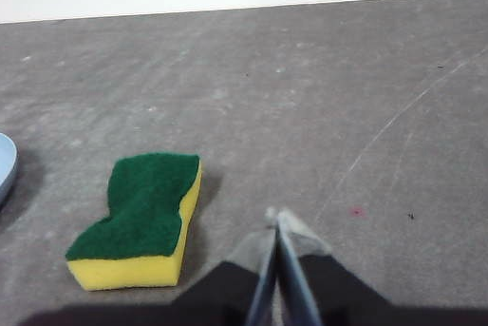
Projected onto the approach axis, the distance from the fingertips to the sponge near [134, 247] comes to ten centimetres.
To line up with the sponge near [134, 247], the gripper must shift left.
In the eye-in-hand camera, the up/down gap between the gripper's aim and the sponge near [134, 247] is eight centimetres down.
